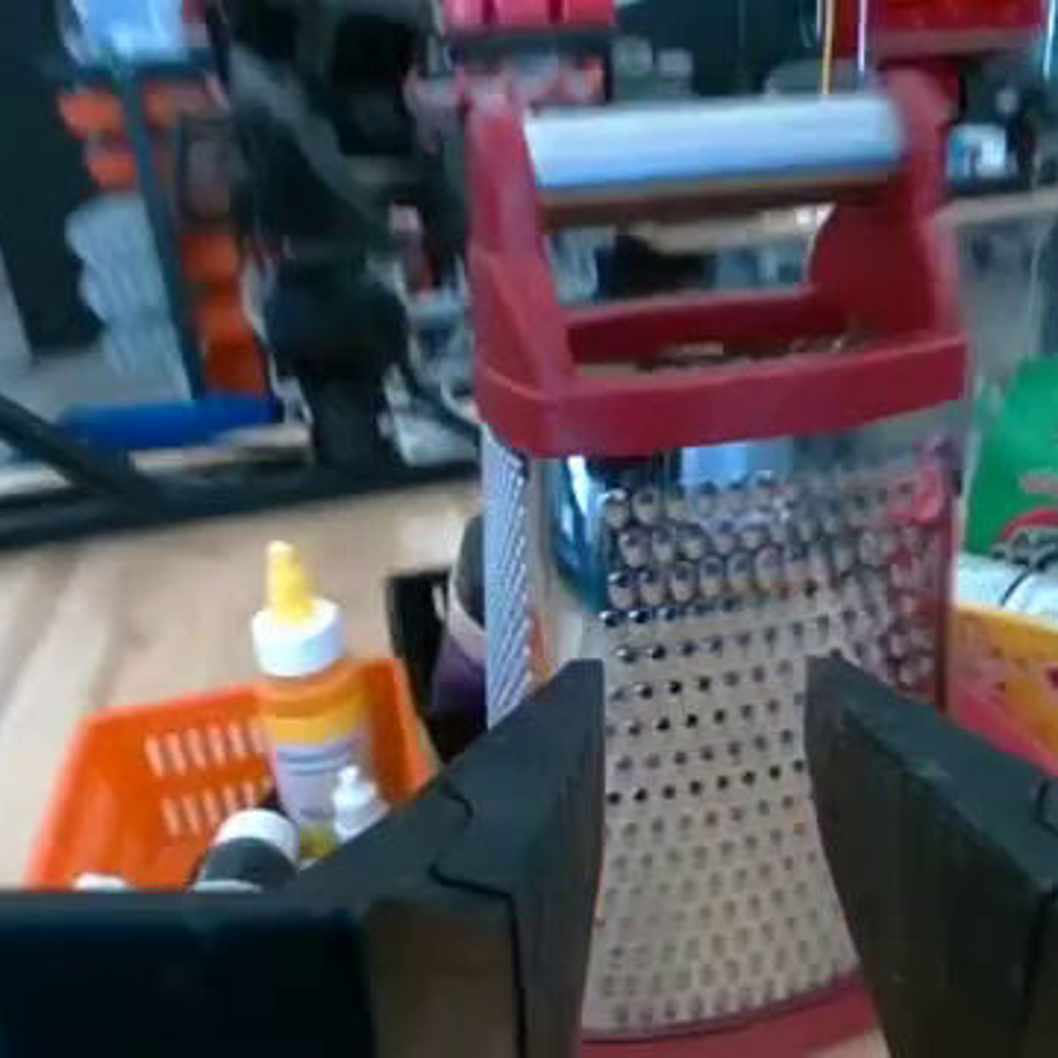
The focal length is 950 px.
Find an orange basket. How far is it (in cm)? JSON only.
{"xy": [166, 768], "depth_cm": 34.1}
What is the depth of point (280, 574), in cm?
30.0
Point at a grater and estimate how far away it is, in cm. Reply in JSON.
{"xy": [718, 442], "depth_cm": 20.1}
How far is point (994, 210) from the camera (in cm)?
243.1
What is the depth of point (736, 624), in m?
0.22
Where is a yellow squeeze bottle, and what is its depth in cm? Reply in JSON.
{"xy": [315, 703], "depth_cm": 30.3}
